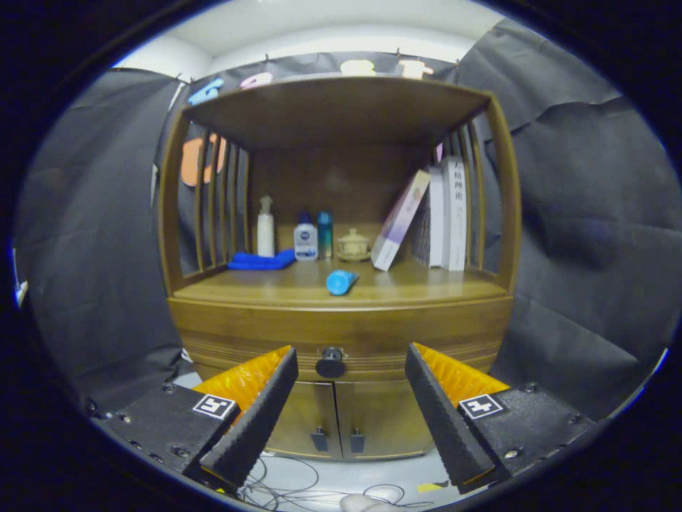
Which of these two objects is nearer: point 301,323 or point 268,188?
point 301,323

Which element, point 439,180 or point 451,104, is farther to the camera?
point 439,180

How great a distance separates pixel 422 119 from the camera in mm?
344

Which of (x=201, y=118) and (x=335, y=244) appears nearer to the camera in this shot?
(x=201, y=118)

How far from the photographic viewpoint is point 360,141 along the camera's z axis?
49.1 centimetres

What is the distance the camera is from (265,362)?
0.380 feet

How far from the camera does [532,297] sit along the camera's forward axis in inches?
24.01

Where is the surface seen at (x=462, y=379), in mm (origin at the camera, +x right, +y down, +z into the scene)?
(60, 71, 86)

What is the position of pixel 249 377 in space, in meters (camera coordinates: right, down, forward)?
(-0.049, 0.072, 0.096)

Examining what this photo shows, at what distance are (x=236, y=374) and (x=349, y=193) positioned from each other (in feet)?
1.737

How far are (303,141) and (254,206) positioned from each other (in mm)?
230

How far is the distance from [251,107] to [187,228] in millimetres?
814

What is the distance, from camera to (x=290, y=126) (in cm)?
39.8

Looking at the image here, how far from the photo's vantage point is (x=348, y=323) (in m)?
0.270

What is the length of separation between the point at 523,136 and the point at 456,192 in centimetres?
66.3

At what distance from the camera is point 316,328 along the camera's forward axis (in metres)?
0.272

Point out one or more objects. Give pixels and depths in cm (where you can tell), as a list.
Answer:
- blue cylinder (342,281)
- folded blue cloth (261,260): 52.6 cm
- small bottle (305,240): 54.2 cm
- drawer knob (330,363)
- countertop (391,288)
- white bottle (266,227): 53.8 cm

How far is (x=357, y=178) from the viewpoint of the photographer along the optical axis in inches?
21.59
